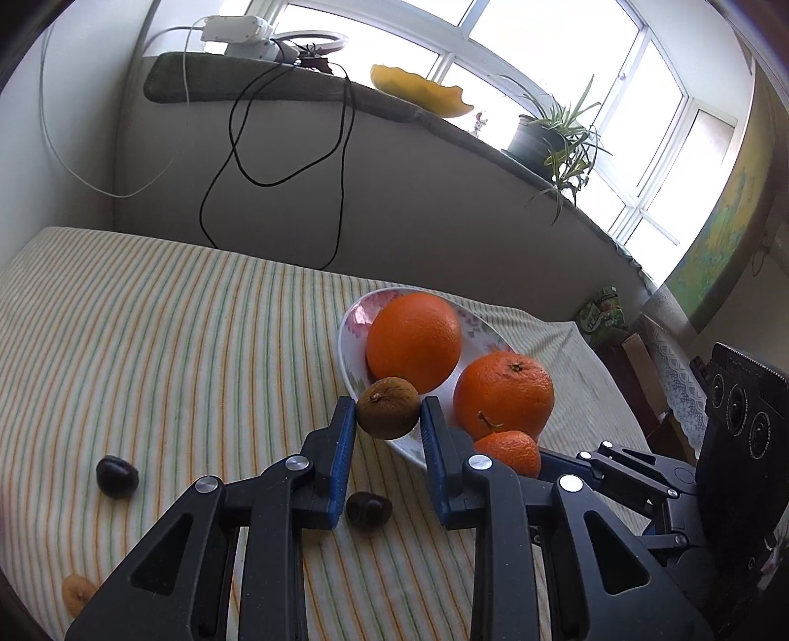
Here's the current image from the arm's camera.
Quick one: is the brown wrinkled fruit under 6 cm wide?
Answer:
yes
